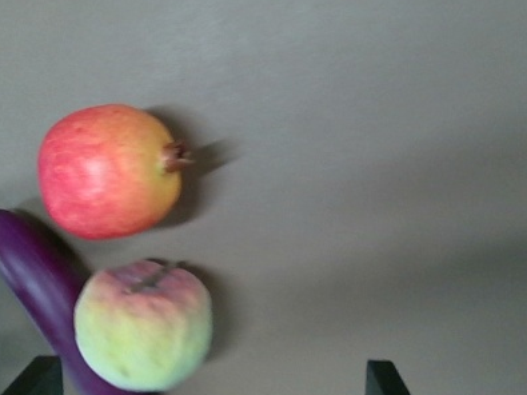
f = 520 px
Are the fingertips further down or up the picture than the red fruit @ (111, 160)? down
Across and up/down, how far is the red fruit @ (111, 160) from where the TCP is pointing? 6.3 centimeters left; 5.8 centimeters up
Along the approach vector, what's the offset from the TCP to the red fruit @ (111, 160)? 11.7 centimeters
